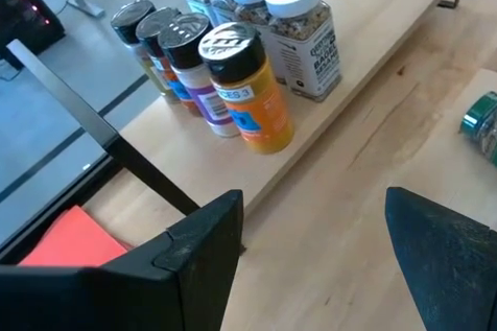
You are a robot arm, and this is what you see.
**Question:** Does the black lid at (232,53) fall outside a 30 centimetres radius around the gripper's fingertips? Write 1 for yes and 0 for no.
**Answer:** 0

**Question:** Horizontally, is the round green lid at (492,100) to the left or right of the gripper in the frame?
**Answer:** right

